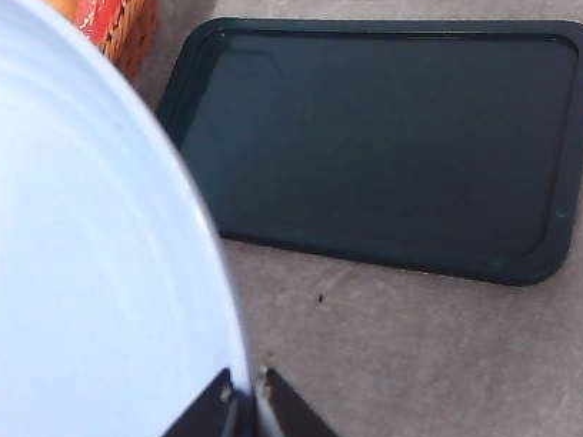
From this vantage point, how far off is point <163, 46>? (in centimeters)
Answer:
48.8 cm
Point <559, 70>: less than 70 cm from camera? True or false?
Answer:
true
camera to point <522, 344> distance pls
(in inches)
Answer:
12.7 in
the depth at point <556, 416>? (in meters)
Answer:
0.304 m
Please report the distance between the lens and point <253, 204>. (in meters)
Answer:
0.397 m
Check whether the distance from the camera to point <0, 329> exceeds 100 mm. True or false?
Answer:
true
